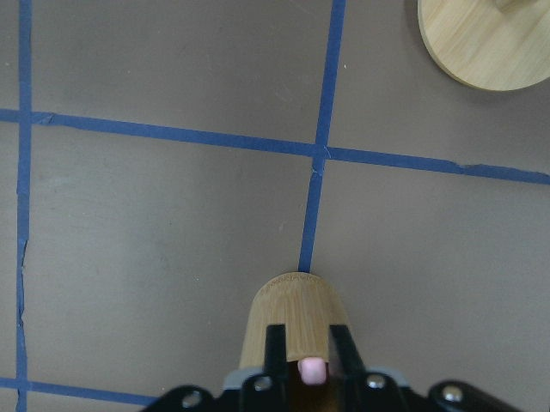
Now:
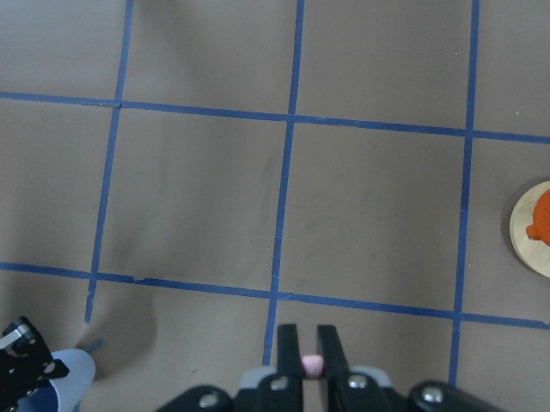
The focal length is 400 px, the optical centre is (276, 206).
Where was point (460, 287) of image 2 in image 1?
[327, 103]
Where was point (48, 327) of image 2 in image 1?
out of view
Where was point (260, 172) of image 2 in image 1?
out of view
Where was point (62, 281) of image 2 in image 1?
out of view
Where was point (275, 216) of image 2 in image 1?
out of view
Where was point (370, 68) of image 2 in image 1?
out of view
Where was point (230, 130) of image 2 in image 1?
out of view
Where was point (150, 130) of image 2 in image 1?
out of view
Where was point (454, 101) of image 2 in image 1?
out of view
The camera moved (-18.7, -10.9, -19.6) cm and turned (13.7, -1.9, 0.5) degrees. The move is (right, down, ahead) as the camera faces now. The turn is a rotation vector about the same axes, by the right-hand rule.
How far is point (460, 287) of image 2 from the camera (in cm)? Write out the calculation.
Match in image 1: (327, 103)
Lens distortion: small
Corrected for the turn = (327, 103) rotated by (-13.7, 1.9, -0.5) degrees = (338, 200)
Shift in x = 338 - 460 = -122 px
Pixels from centre = 338 - 276 = 62 px
Depth = (focal length * move right - pixels from centre * move ahead) / shift = (400 * (-18.7) - 62 * (-19.6)) / (-122) = (-7480 - (-1215.2)) / (-122) = -6264.8 / (-122) = 51.4 cm
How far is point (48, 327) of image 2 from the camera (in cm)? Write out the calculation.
Match in image 1: out of view, so can't triangulate
Estimated depth ≈ 54.0 cm
